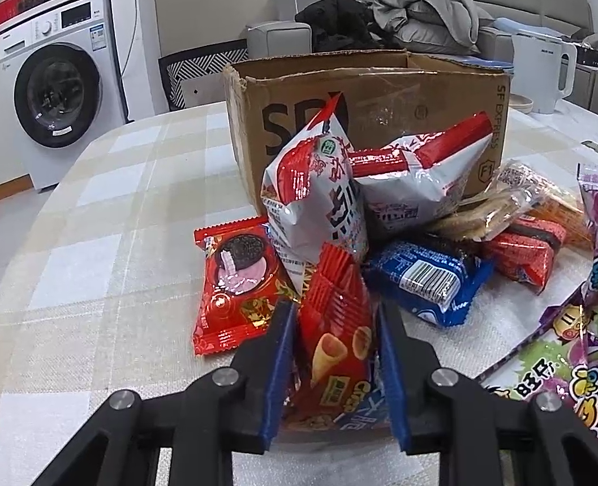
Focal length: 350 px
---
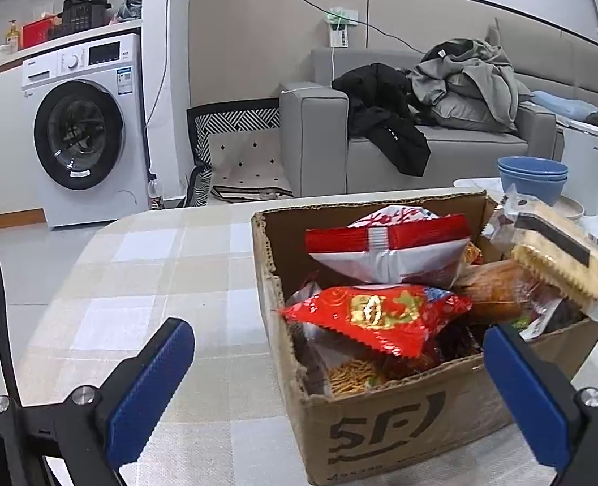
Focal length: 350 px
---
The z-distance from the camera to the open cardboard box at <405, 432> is 14.2cm.
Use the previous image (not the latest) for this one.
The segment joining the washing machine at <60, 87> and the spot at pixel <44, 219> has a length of 145.0cm.
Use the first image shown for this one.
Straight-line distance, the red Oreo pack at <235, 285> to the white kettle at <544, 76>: 97.7cm.
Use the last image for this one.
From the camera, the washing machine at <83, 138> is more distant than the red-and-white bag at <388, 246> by 118.1cm.
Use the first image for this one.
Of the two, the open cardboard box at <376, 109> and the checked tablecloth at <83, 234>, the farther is the checked tablecloth.
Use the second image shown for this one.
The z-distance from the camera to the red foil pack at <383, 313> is 14.3cm.
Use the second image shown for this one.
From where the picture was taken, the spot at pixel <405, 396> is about 12.3cm away.
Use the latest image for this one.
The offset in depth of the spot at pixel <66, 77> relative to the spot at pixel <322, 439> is 100.0cm.
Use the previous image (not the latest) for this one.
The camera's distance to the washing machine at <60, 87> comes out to 124.1cm.
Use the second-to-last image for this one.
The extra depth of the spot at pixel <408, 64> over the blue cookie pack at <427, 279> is 16.2cm.
